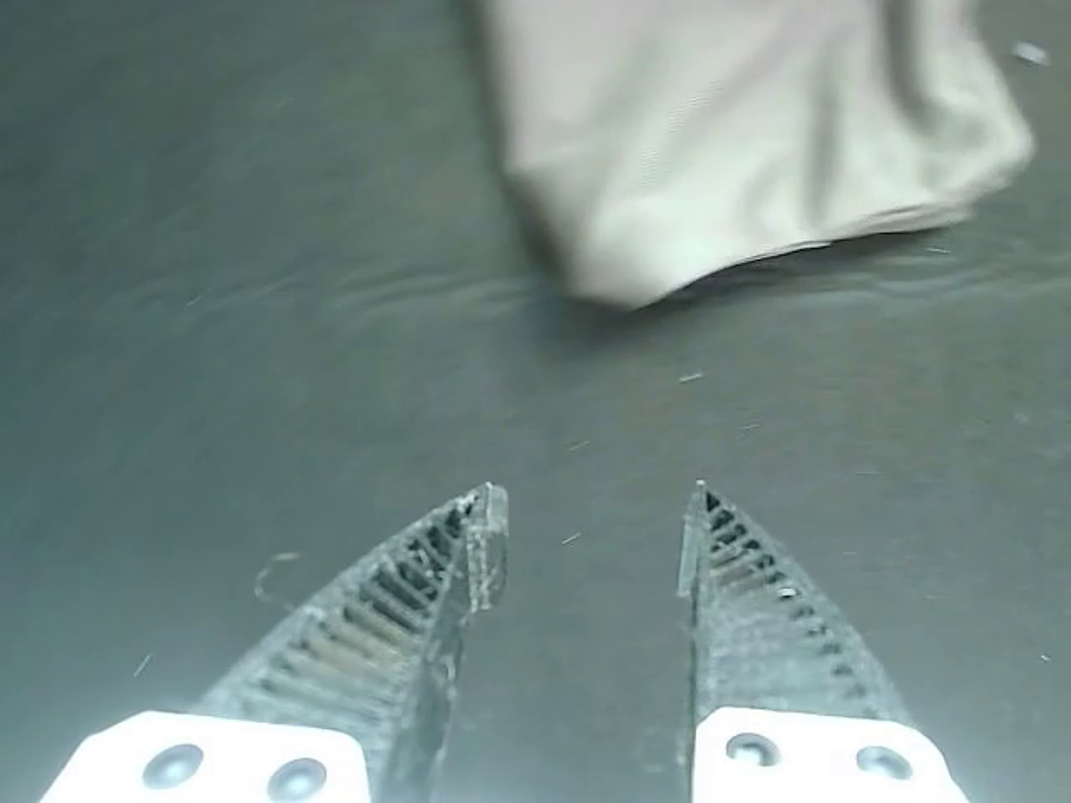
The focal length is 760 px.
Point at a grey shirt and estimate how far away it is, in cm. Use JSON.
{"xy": [737, 136], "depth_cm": 29.4}
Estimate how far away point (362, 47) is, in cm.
27.8
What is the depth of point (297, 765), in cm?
7.5
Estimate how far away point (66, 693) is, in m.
0.280
